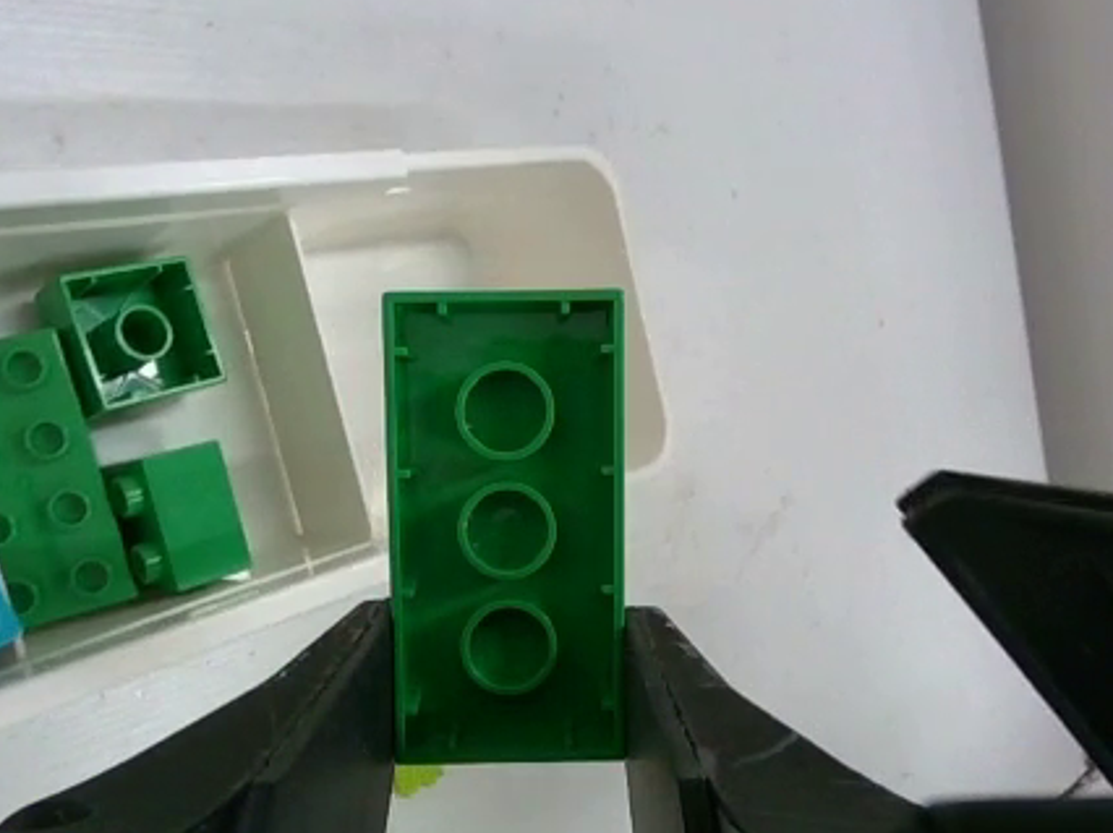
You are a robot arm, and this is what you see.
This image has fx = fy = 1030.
camera-to-short green brick at pixel (176, 502) distance ... 0.232 m
the short green brick at pixel (176, 502) est. width ... 0.026 m
